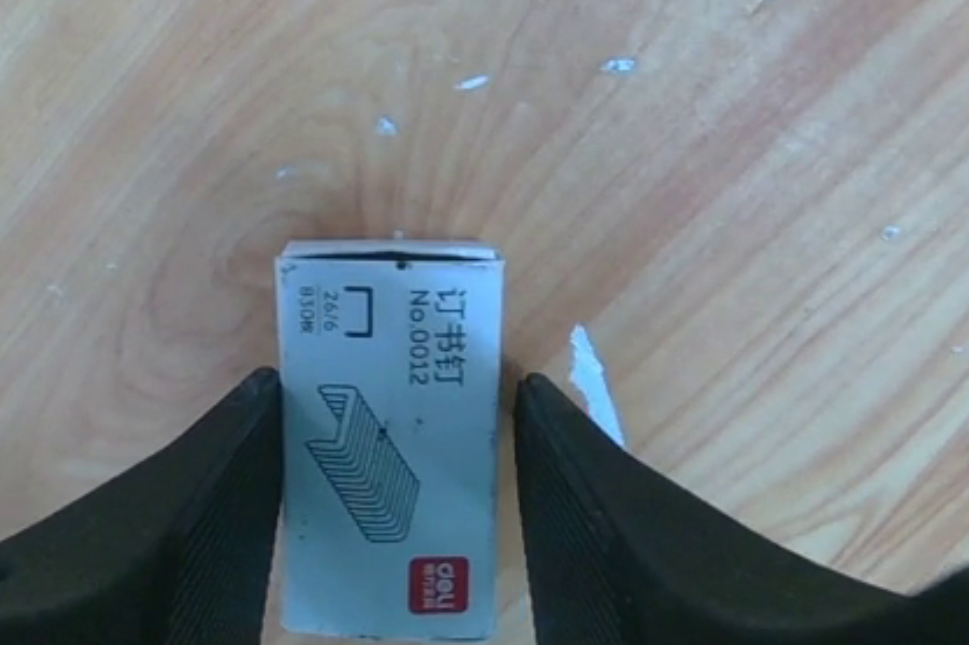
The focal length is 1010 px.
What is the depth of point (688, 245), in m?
0.149
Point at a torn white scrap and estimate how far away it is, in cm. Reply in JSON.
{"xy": [585, 371], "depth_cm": 15.3}
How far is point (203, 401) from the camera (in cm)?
15.5
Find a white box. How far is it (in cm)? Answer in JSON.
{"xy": [387, 303], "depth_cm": 13.3}
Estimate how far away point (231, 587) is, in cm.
10.4
